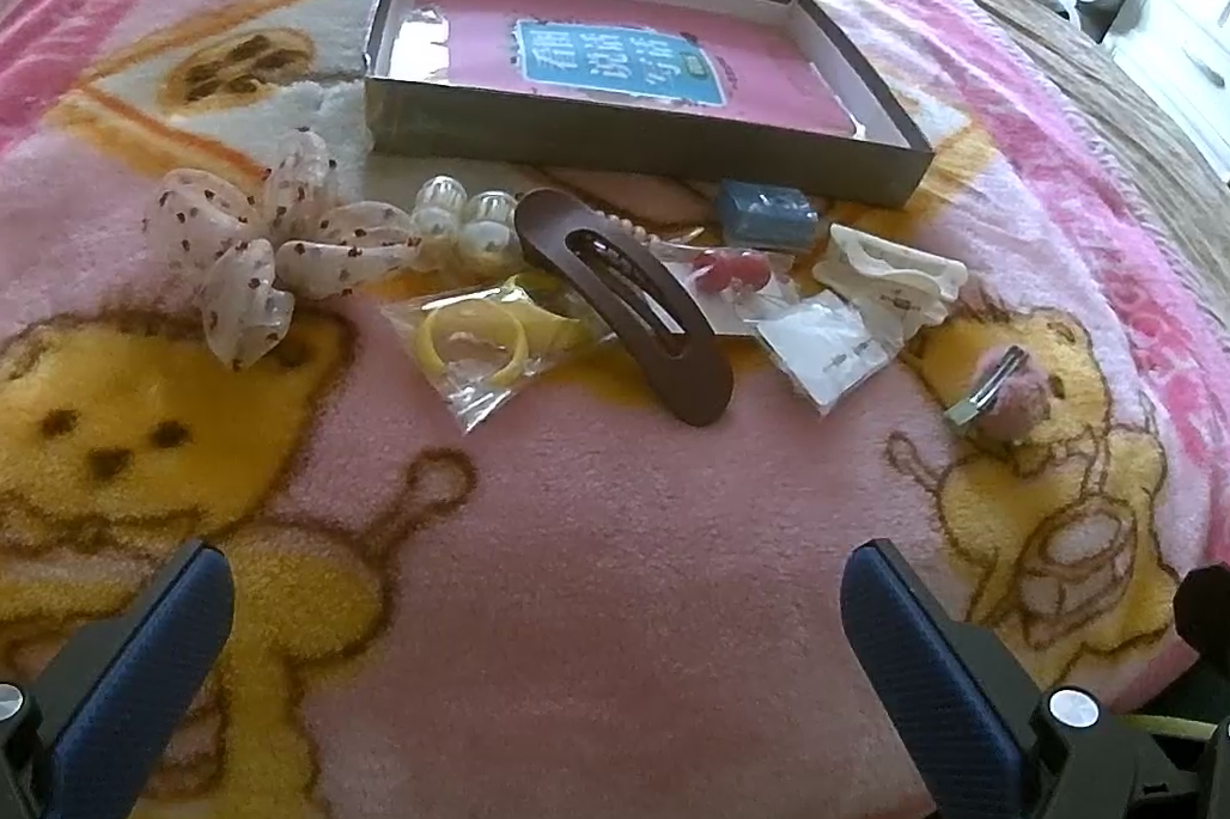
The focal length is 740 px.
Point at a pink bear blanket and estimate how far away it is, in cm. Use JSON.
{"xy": [543, 658], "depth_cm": 20.4}
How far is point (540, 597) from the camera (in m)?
0.212
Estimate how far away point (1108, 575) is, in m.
0.248
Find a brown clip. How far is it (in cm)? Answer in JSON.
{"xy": [570, 242], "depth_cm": 27.6}
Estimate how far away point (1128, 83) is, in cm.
70.0
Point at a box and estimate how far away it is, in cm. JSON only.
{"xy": [504, 47], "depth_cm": 41.8}
